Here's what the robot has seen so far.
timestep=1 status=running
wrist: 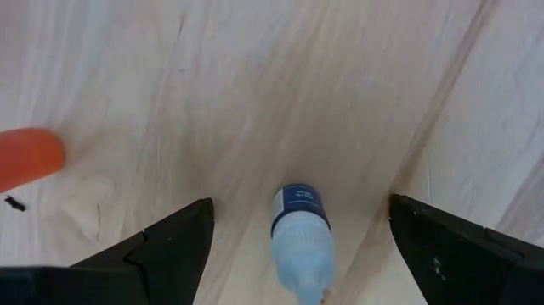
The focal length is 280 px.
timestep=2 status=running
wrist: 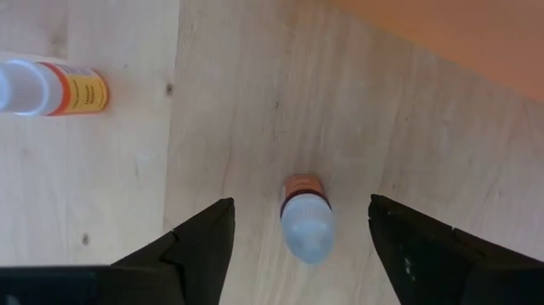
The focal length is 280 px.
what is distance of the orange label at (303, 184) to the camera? approx. 109 millimetres
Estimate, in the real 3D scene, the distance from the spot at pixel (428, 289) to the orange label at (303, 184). approx. 53 millimetres
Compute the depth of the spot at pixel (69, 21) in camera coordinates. approx. 115 millimetres
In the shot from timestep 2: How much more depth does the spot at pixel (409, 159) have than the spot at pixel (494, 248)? approx. 55 millimetres
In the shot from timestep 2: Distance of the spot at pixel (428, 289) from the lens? approx. 71 millimetres
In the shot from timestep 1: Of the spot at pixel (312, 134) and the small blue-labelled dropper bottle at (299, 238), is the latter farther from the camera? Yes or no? no
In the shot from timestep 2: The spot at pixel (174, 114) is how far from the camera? approx. 120 millimetres
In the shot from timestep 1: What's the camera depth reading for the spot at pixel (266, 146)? approx. 104 millimetres
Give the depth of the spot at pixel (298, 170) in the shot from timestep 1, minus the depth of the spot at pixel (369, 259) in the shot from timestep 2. -22 millimetres
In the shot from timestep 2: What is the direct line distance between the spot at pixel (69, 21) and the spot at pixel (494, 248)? approx. 166 millimetres
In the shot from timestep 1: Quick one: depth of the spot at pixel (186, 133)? approx. 103 millimetres
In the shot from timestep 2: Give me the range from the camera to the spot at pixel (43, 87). approx. 88 millimetres
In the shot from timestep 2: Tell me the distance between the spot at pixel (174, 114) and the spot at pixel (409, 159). approx. 104 millimetres
